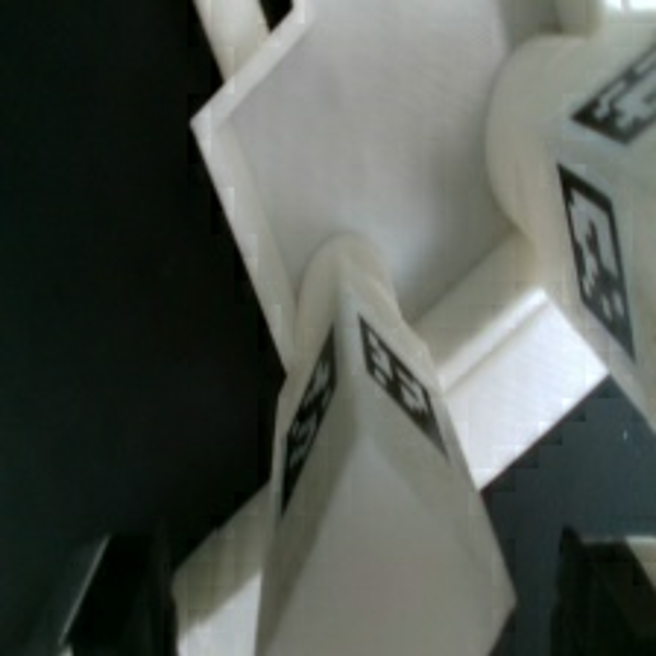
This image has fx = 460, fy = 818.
point (522,162) z-depth	12.2 cm
point (396,168) depth value	14.8 cm
distance from camera to point (297,431)	10.0 cm
point (546,443) camera range	17.0 cm
point (250,490) depth from viewpoint	16.9 cm
